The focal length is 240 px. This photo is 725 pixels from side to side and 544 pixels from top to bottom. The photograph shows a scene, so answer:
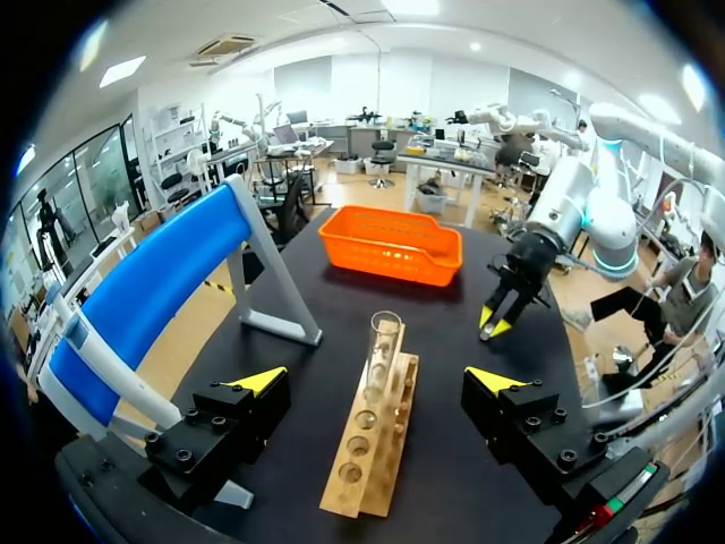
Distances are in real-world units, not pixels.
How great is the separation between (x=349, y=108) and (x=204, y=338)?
5.127 m

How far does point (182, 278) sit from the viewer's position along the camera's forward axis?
0.165 metres

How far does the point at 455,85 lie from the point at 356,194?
3.320m

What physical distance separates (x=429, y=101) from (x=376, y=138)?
167.4cm

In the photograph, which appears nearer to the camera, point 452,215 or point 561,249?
point 561,249

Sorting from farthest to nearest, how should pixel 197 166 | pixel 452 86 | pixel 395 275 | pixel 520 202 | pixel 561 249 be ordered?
pixel 452 86, pixel 520 202, pixel 197 166, pixel 395 275, pixel 561 249

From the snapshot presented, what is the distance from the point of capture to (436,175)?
291.9 cm

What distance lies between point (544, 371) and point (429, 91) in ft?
16.901

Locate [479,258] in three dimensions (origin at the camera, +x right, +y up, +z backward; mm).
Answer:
(271, 64, -573)

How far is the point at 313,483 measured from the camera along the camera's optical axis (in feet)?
0.711

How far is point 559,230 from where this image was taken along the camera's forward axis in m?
0.296

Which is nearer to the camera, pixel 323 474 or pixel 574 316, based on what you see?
pixel 323 474

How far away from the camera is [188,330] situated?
1.273 meters

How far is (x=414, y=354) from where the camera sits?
0.372m

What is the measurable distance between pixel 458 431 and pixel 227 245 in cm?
36.8

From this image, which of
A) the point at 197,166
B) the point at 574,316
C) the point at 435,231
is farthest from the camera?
the point at 197,166

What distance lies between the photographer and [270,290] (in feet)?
1.549

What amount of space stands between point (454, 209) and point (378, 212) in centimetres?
239.0

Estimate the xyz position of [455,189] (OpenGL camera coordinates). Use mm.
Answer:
(1168, 1340, -3101)

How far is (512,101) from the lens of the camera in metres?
3.141

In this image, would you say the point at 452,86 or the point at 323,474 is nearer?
the point at 323,474

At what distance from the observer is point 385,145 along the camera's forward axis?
2912 mm

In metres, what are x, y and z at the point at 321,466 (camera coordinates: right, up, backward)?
(-0.067, -0.232, -0.236)
